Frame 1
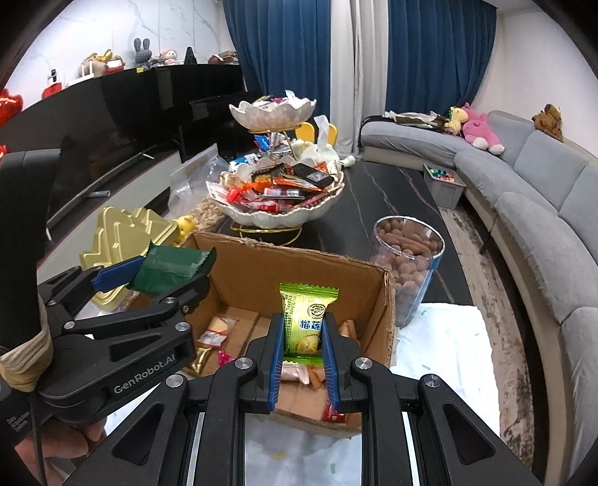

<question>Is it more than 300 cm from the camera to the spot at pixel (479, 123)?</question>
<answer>No</answer>
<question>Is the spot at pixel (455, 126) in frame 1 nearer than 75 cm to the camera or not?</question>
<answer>No</answer>
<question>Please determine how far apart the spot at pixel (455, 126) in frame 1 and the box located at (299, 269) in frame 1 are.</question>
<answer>232 cm</answer>
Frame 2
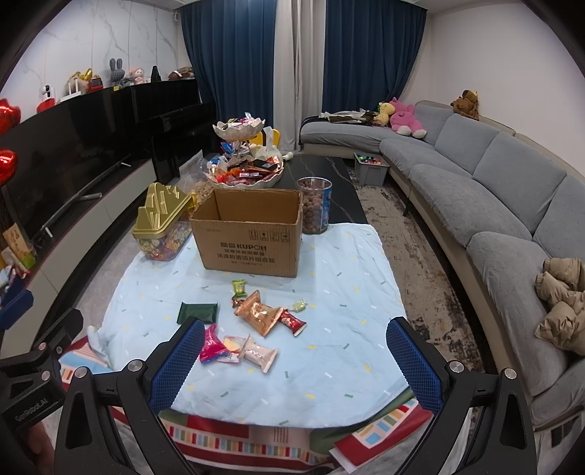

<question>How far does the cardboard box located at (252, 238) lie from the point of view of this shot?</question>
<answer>45 cm</answer>
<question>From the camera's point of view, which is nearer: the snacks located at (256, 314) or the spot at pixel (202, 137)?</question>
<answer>The snacks located at (256, 314)</answer>
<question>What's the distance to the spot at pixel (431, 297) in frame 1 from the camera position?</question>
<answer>36 cm</answer>
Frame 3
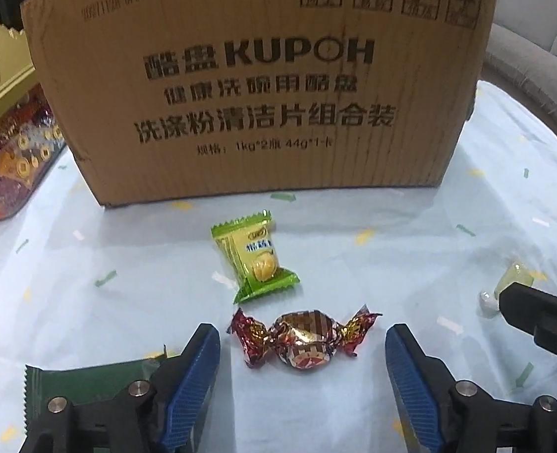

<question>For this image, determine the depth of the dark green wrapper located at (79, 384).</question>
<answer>10 cm</answer>
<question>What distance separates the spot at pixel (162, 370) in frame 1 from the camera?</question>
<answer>8 cm</answer>
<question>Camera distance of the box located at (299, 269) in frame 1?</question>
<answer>24 cm</answer>
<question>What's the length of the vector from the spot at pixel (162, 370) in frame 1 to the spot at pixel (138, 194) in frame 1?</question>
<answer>145 cm</answer>
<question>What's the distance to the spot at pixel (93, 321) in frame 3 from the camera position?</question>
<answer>13 cm</answer>
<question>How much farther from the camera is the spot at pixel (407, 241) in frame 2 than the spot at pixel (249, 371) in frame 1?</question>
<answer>119 cm</answer>
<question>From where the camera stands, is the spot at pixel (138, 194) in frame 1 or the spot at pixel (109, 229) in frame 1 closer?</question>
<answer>The spot at pixel (109, 229) in frame 1</answer>
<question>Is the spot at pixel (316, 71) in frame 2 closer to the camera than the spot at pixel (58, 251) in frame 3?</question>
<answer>No</answer>
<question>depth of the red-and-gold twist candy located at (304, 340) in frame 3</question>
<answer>11 cm</answer>
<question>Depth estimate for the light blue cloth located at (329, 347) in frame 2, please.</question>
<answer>39 cm</answer>
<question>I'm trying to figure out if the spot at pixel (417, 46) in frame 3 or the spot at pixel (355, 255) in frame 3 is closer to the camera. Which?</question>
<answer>The spot at pixel (417, 46) in frame 3</answer>
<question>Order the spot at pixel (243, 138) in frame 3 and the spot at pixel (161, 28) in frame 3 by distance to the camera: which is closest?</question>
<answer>The spot at pixel (161, 28) in frame 3</answer>
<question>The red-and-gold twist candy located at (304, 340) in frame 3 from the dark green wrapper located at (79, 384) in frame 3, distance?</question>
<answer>10 cm</answer>
